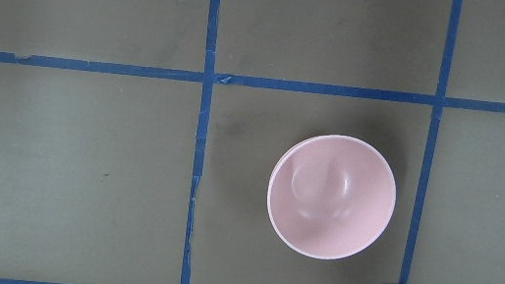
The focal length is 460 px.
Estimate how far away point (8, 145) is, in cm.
45.8
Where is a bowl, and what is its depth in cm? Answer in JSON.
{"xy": [332, 190], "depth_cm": 47.4}
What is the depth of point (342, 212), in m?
0.470
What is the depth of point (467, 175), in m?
0.479
